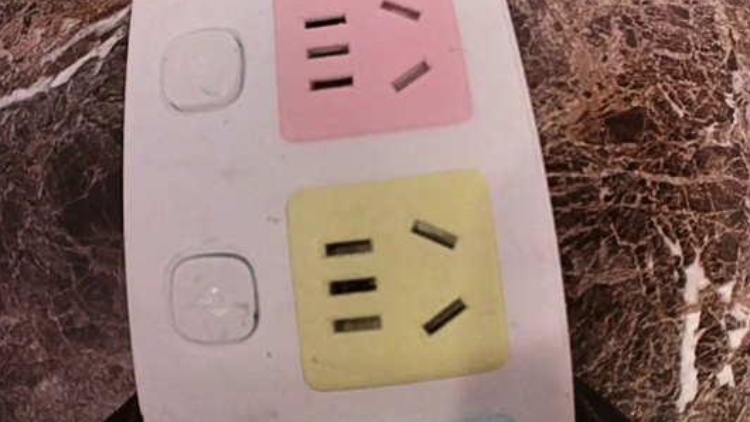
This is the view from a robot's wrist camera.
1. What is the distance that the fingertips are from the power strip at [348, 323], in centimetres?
3.3 cm
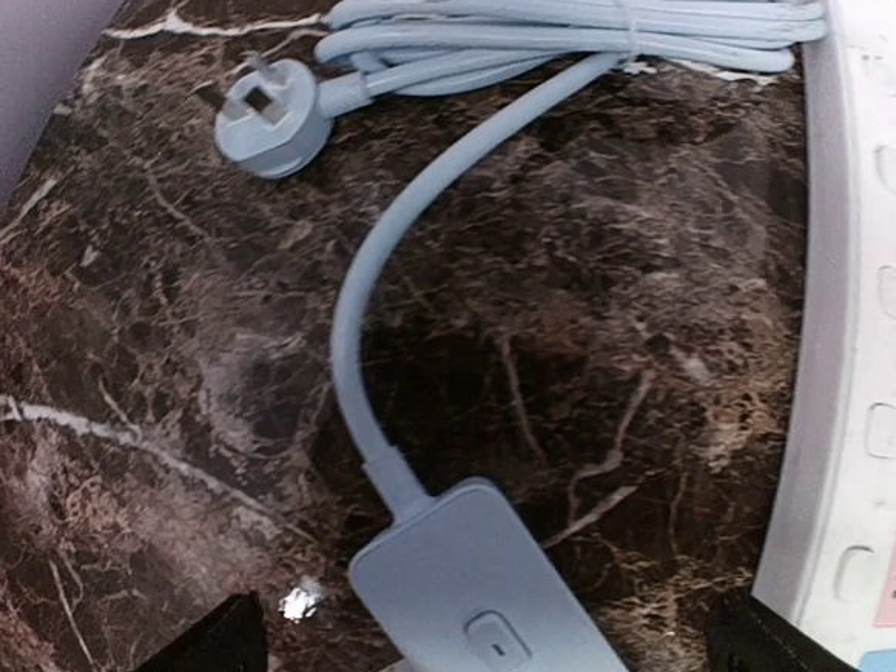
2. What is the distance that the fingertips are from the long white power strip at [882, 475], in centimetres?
11.7 cm
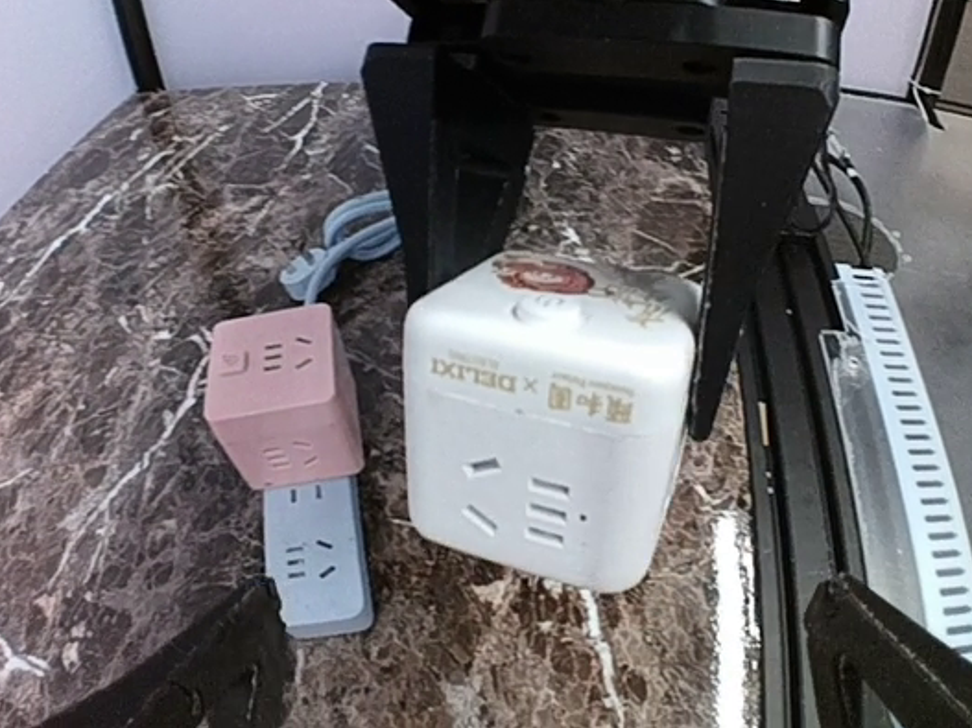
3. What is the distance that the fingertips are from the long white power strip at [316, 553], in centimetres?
20.0 cm
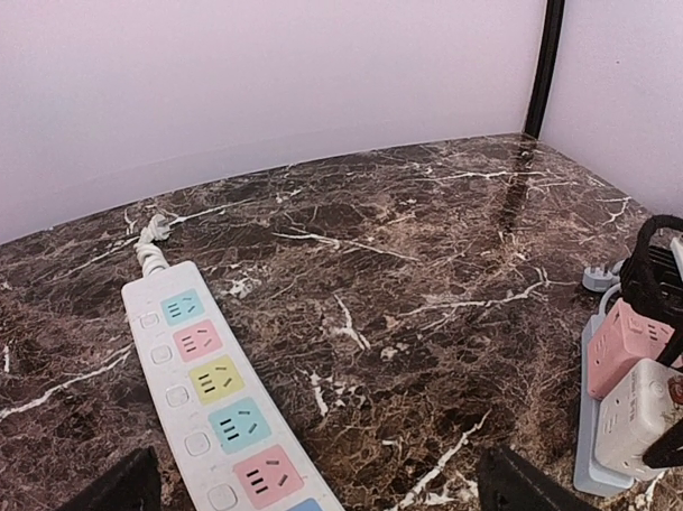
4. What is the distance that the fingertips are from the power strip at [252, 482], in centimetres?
14.3 cm
